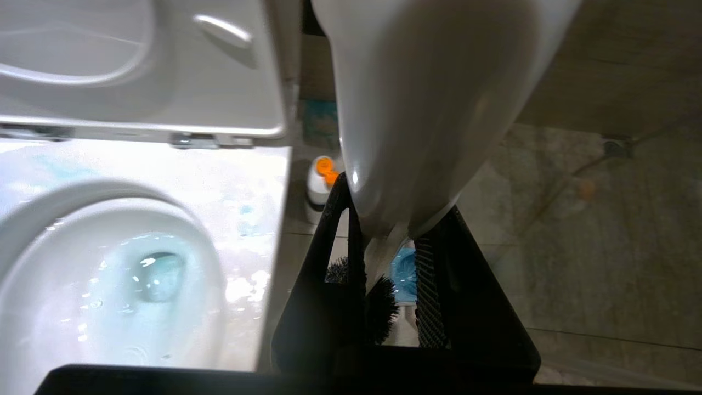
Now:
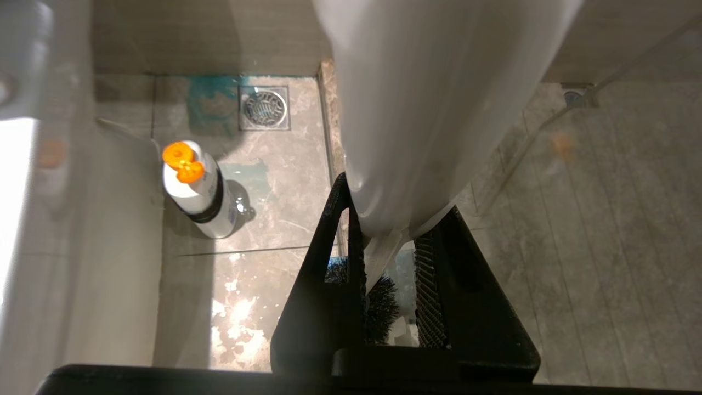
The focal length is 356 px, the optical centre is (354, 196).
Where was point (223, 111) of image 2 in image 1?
[328, 129]
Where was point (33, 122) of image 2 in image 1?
[289, 148]
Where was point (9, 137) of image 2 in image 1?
[281, 156]
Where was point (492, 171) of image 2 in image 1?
[532, 201]
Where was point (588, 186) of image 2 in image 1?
[613, 223]
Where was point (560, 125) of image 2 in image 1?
[595, 170]
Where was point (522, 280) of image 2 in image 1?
[545, 290]
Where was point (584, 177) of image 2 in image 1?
[611, 215]
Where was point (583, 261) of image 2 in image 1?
[599, 284]
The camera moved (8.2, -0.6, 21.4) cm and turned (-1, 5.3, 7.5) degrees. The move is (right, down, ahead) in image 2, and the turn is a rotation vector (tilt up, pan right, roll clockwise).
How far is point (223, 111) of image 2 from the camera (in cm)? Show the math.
Match in image 1: (328, 129)
Lens distortion: small
With the camera's turn undone = (328, 129) rotated by (1, -5.3, -7.5) degrees = (285, 128)
Disparity in x = 285 − 223 = 62 px
Pixels from centre = 285 − 354 = -69 px
Depth = (focal length × move right − pixels from centre × move ahead) ÷ disparity = (356 × 8.2 − (-69) × 21.4) ÷ 62 = (2919.2 − (-1476.6)) ÷ 62 = 4395.8 ÷ 62 = 70.9 cm
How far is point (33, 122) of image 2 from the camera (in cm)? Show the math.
Match in image 1: (289, 148)
Lens distortion: small
With the camera's turn undone = (289, 148) rotated by (1, -5.3, -7.5) degrees = (248, 152)
Disparity in x = 248 − 33 = 215 px
Pixels from centre = 248 − 354 = -106 px
Depth = (focal length × move right − pixels from centre × move ahead) ÷ disparity = (356 × 8.2 − (-106) × 21.4) ÷ 215 = (2919.2 − (-2268.4)) ÷ 215 = 5187.6 ÷ 215 = 24.1 cm
